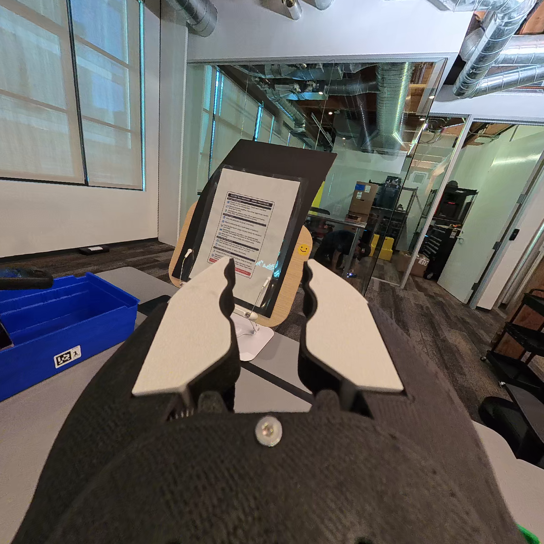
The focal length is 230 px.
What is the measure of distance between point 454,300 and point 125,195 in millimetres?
5026

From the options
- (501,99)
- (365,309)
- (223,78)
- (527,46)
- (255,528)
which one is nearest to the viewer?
(255,528)

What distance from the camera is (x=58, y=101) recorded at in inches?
88.10

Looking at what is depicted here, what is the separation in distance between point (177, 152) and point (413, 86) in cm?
386.1

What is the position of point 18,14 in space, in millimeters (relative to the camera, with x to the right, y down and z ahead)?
(-2090, -2127, 1882)

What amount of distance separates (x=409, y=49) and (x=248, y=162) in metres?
2.503

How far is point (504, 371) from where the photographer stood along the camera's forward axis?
5.866 feet

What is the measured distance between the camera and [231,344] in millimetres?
75

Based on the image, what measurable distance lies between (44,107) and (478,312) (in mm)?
5643

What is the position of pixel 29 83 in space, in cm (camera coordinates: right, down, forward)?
(-216.8, -168.9, 204.2)

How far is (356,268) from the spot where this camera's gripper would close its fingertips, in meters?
4.378

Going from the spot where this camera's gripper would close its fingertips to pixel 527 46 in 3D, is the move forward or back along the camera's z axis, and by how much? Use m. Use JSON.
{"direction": "forward", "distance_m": 1.930}

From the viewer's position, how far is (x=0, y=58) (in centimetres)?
186.5

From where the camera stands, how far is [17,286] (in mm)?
391

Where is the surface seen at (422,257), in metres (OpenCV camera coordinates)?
(2.981, -0.294, 4.518)

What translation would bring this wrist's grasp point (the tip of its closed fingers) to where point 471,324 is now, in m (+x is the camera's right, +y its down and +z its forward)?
(2.451, 0.654, 2.652)

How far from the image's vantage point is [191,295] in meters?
0.097

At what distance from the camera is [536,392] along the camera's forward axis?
5.479ft

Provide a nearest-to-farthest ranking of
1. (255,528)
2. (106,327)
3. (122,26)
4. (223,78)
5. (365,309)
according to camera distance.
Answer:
(255,528) → (365,309) → (106,327) → (122,26) → (223,78)

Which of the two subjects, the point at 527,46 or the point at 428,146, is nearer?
the point at 527,46

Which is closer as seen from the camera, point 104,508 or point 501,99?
point 104,508

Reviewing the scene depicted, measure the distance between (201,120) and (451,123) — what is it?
3682mm

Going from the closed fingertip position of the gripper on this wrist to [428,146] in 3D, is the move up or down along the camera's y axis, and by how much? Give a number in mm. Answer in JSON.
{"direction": "up", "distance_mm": 2239}

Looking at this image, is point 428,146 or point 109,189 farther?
point 428,146

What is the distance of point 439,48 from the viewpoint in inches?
75.41

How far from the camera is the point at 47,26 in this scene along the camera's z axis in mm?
2043

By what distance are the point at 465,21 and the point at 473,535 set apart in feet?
10.147
